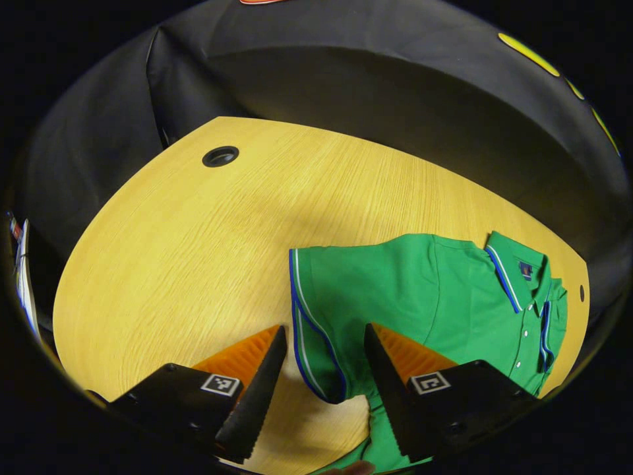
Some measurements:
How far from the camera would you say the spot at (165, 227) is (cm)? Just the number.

18.0

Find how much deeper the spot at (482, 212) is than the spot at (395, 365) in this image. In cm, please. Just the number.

14.7

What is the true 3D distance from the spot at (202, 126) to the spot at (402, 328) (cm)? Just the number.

47.1

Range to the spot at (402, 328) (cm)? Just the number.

14.1

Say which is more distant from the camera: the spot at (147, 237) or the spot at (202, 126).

spot at (202, 126)

